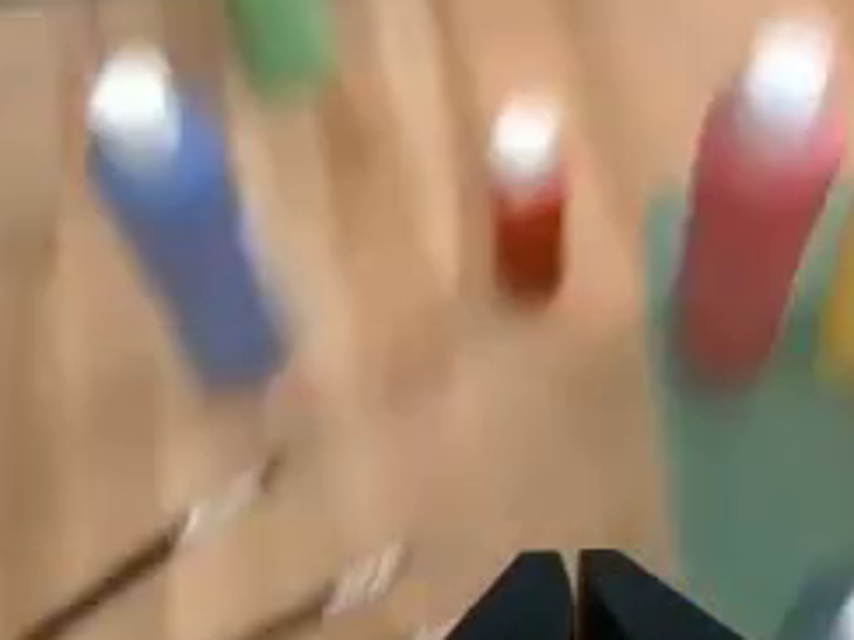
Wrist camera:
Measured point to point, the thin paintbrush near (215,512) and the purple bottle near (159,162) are 16 cm apart.
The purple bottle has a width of 4 cm.
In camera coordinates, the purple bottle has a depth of 40 cm.
